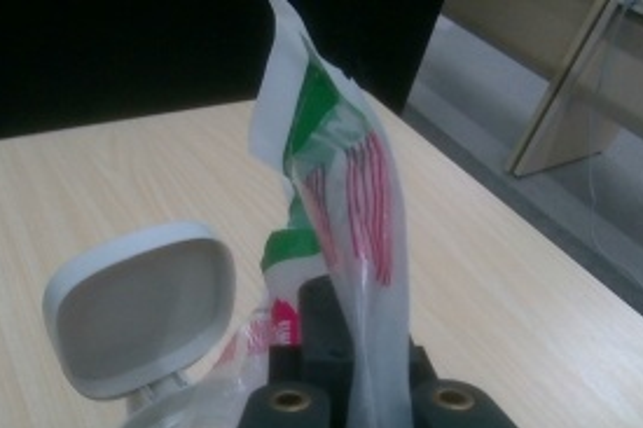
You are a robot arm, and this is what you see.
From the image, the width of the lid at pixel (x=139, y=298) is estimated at 74 millimetres.
